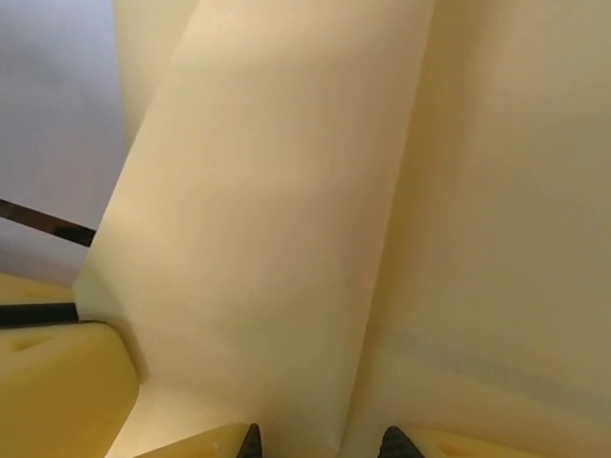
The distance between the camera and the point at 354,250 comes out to 3.3 inches.
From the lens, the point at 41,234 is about 4.5 inches away.
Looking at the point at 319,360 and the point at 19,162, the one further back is the point at 19,162.
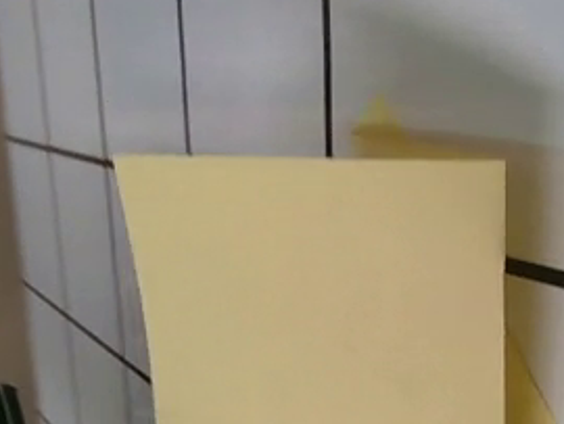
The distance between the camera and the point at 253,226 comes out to 7.4 inches.
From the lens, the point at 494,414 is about 6.6 inches away.
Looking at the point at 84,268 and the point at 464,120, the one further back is the point at 84,268.
